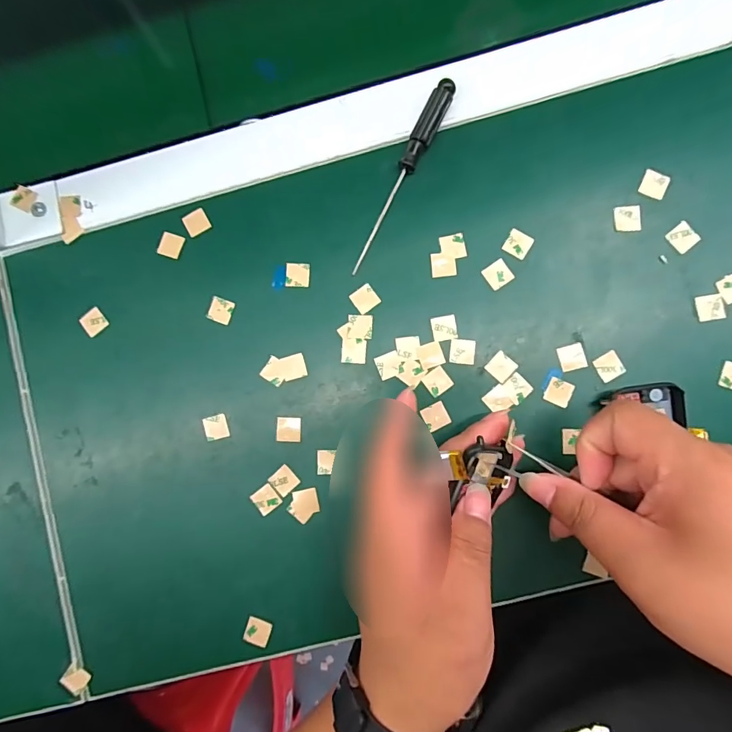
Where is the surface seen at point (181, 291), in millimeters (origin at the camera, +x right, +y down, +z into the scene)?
(-122, -49, 289)

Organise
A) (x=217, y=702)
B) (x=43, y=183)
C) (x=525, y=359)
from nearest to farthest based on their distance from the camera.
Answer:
(x=525, y=359) < (x=43, y=183) < (x=217, y=702)

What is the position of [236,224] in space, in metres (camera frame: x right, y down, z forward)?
(-0.086, -0.095, 0.292)

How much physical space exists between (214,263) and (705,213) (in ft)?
1.022

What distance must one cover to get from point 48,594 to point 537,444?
325 millimetres

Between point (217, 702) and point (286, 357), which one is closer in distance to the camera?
point (286, 357)

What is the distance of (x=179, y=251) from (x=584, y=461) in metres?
0.275

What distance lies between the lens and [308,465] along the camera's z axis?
0.911ft

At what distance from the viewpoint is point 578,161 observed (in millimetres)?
276

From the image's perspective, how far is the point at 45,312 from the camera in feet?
0.977

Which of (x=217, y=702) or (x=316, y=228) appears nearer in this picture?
(x=316, y=228)

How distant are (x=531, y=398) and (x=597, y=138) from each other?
169 mm

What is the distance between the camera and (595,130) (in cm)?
27.6

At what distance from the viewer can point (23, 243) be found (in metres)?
0.296

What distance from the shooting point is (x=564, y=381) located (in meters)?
0.270

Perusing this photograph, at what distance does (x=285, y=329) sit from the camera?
286 mm

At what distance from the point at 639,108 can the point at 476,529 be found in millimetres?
276

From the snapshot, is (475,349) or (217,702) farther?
(217,702)

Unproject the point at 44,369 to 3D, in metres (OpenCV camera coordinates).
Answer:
(-0.217, 0.003, 0.295)

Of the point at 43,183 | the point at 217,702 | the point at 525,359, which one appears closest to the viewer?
the point at 525,359

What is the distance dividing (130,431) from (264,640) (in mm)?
158

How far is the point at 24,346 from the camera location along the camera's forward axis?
0.975 ft

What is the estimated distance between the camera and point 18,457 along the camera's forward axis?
0.289m
